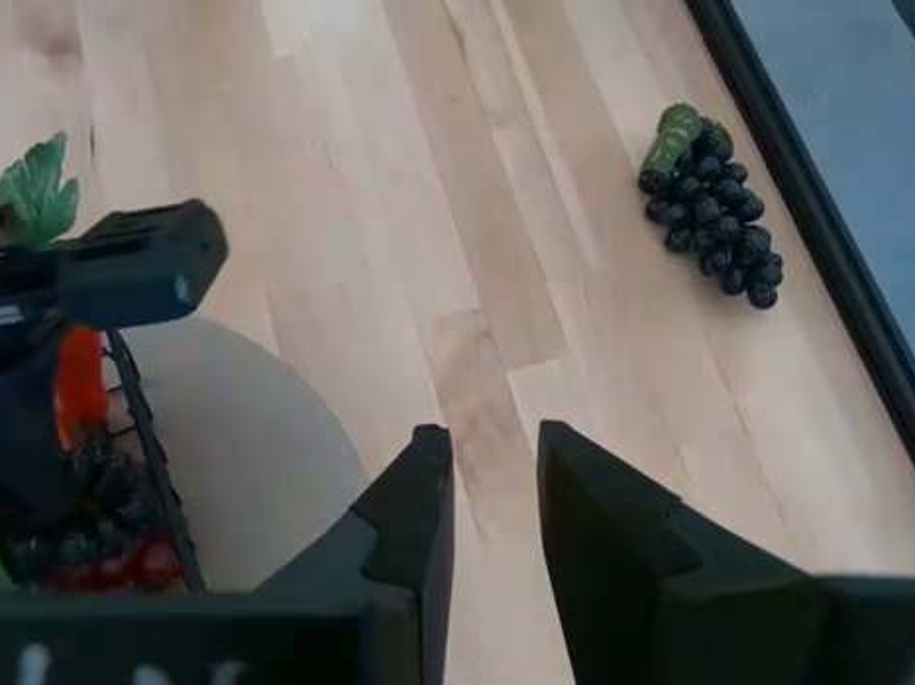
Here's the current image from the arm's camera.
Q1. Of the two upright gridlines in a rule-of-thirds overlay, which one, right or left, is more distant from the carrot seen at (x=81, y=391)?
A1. right

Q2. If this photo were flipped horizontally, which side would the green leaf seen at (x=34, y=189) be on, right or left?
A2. right

